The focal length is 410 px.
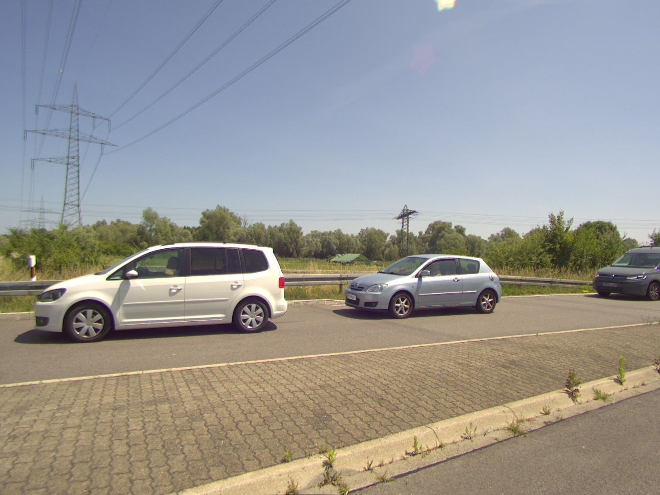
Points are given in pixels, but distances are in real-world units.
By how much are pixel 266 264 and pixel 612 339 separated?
19.5ft

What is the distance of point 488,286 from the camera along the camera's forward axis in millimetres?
10808

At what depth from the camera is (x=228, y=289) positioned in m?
7.21

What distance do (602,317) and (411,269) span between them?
4562mm

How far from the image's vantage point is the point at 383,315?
9.30 meters

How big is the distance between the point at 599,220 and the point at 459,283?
5813cm

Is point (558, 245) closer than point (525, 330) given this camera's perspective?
No

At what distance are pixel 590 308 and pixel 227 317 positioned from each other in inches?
377

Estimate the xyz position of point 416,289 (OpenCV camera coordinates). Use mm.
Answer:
(2015, 949, 9617)

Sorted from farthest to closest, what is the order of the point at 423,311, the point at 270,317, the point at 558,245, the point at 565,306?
the point at 558,245 > the point at 565,306 > the point at 423,311 > the point at 270,317

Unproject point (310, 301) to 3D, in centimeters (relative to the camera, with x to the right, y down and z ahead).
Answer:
(-54, 146, 1139)

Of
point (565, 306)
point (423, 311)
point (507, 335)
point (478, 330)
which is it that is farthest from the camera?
point (565, 306)

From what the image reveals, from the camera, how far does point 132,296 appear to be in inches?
259

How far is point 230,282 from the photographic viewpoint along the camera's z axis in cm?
725

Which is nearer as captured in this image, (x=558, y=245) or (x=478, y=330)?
(x=478, y=330)

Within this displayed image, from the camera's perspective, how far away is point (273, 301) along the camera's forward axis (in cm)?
763

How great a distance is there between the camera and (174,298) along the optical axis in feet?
22.4

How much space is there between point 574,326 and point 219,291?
669 cm

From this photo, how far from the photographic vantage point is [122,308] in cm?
653

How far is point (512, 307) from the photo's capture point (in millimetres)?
11084

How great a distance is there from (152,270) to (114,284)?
67 cm

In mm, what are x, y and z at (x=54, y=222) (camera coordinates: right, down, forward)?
(-14059, -1204, 20056)
